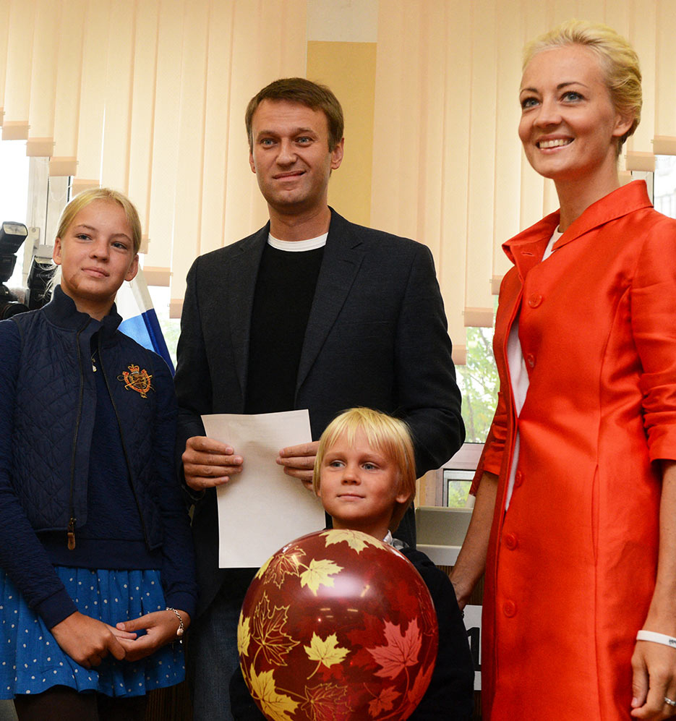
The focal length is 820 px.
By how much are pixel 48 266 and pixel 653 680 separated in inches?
100

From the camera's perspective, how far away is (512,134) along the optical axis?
10.6ft

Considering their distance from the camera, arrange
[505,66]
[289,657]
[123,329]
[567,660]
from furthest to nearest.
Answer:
[505,66]
[123,329]
[567,660]
[289,657]

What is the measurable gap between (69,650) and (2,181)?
265 centimetres

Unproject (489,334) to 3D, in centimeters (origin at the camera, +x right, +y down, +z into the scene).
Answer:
(67, -12, 365)

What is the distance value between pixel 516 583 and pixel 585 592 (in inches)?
5.5

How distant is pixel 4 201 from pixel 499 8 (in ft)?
7.21

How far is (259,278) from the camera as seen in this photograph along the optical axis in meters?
1.77

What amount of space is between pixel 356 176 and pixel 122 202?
1717 millimetres

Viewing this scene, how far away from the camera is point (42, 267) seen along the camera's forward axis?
2953 millimetres

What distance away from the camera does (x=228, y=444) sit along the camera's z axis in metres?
1.54

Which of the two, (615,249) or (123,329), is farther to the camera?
(123,329)

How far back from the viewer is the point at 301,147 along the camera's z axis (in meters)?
1.73

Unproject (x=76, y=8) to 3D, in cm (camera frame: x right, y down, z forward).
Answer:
(-106, -143, 333)

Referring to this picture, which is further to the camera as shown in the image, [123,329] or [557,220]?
[123,329]

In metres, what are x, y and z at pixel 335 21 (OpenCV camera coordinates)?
(-0.01, -1.39, 3.37)

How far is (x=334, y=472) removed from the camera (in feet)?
4.68

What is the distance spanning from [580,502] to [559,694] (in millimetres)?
277

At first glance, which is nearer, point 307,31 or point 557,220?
point 557,220

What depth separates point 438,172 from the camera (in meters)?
3.25

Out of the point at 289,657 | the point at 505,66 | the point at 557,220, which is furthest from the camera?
the point at 505,66

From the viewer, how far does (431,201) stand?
128 inches

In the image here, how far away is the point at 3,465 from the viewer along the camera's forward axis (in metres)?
1.46
